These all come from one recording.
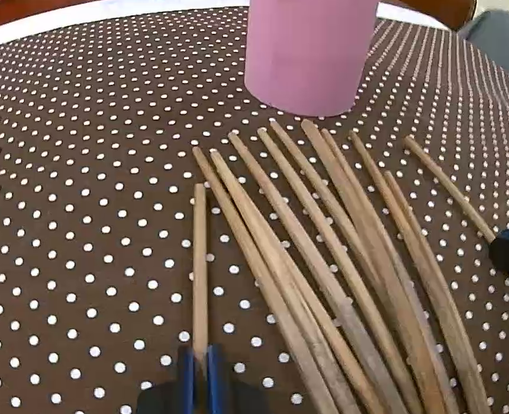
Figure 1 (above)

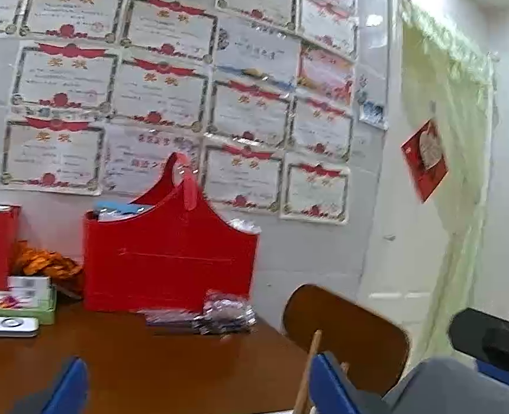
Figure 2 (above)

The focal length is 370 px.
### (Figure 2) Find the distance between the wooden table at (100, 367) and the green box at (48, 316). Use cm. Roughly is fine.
Around 20 centimetres

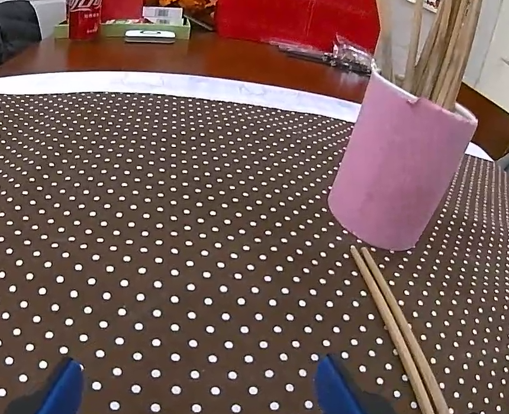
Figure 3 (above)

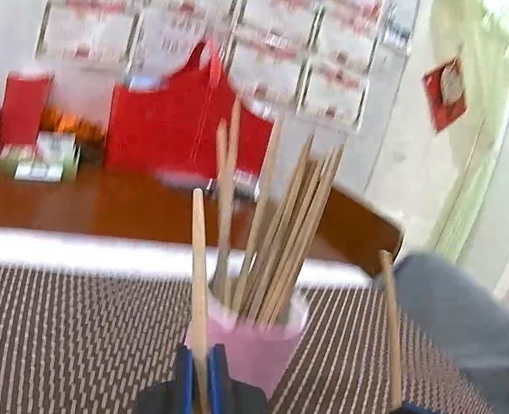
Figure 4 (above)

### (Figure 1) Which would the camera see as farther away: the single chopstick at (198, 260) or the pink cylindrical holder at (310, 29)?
The pink cylindrical holder

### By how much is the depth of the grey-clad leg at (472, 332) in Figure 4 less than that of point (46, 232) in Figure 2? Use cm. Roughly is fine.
30 centimetres

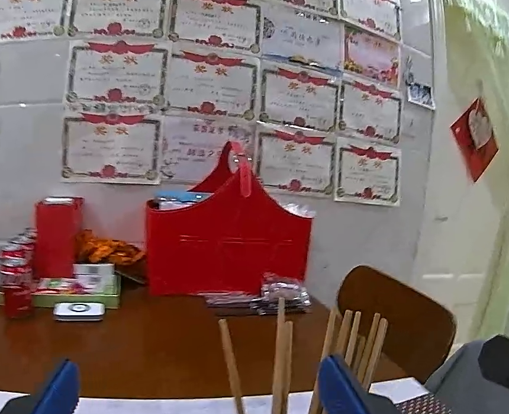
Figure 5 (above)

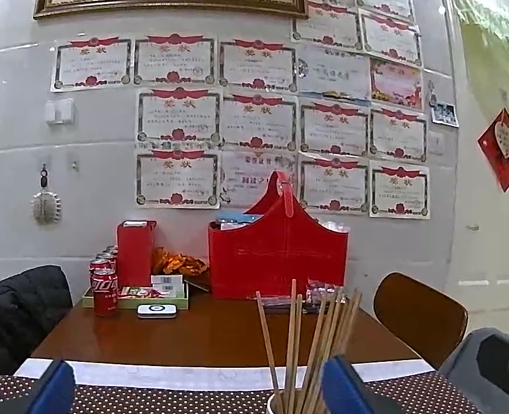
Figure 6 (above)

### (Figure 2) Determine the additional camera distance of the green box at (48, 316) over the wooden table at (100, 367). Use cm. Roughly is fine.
Around 11 centimetres

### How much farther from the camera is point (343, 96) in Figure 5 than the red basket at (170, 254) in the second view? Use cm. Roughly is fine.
34 centimetres

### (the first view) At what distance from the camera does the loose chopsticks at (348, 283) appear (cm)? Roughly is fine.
Around 15 centimetres

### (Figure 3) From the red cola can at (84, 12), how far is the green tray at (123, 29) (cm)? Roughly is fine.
Around 10 centimetres

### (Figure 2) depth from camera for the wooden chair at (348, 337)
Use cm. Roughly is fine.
Around 85 centimetres

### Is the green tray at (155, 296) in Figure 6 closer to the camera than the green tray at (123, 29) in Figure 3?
No

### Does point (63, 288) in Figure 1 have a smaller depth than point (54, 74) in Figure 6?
Yes

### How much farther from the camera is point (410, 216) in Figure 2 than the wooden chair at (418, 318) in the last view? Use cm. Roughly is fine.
67 centimetres

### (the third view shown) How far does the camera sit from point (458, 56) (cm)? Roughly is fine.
Around 24 centimetres

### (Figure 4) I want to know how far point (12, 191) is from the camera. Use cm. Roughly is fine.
Around 55 centimetres

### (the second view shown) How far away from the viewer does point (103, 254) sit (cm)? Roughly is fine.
Around 74 centimetres

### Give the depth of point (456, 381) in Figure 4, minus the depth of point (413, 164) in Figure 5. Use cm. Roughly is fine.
-86 centimetres

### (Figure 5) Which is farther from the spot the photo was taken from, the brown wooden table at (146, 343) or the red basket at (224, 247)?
The red basket

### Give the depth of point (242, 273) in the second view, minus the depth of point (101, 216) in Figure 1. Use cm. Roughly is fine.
73 centimetres

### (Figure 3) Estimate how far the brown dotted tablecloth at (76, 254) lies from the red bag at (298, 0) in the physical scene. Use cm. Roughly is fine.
Around 82 centimetres

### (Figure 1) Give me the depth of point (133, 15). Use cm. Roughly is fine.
Around 36 centimetres

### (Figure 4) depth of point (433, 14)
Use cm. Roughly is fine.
Around 139 centimetres

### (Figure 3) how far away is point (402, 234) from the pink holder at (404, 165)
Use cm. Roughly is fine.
Around 6 centimetres

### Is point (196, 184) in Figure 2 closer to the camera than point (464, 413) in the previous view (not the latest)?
No

